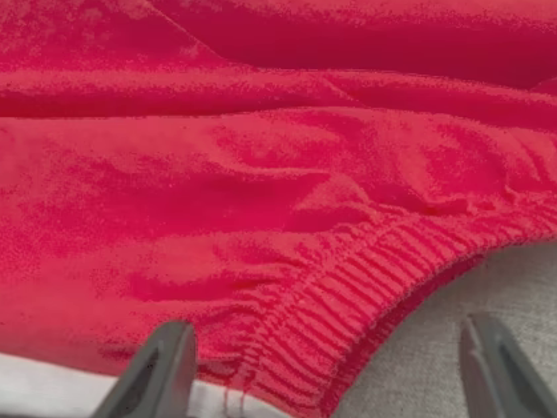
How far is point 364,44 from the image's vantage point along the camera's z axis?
19.4 cm

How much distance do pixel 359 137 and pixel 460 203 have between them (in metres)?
0.033

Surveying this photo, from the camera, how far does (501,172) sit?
0.167 m

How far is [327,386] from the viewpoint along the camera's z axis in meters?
0.131

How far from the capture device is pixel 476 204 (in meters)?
0.161

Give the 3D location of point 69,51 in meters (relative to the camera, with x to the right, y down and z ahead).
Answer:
(-0.065, -0.049, 0.215)

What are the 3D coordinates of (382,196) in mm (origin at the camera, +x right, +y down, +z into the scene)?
(26, -3, 165)

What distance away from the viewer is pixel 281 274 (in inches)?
5.75

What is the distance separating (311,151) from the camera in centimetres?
17.5

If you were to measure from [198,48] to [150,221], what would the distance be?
64 millimetres

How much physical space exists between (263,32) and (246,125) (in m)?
0.035

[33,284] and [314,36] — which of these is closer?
[33,284]

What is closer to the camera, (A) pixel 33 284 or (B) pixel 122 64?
(A) pixel 33 284

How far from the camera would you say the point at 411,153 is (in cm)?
17.1

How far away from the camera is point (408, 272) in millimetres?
139

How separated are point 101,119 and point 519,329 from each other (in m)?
0.128

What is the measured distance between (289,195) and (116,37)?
0.084 meters

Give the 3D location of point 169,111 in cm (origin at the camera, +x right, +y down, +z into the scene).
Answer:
(-3.2, -2.9, 20.2)

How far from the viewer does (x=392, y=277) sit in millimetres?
139

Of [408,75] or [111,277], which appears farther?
[408,75]

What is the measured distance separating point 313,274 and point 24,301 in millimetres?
70
